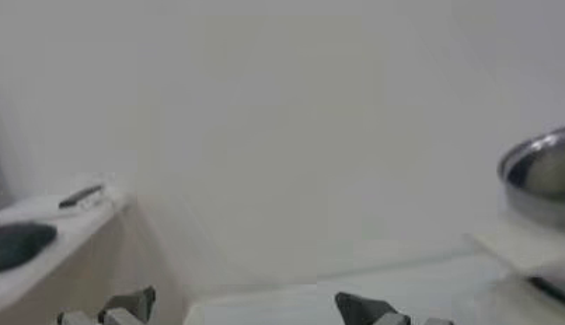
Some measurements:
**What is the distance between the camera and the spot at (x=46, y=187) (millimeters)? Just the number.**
745

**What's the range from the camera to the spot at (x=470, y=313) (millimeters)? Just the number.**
585

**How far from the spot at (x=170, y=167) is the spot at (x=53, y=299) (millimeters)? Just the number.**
343

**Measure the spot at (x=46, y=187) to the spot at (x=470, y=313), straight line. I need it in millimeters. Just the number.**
667

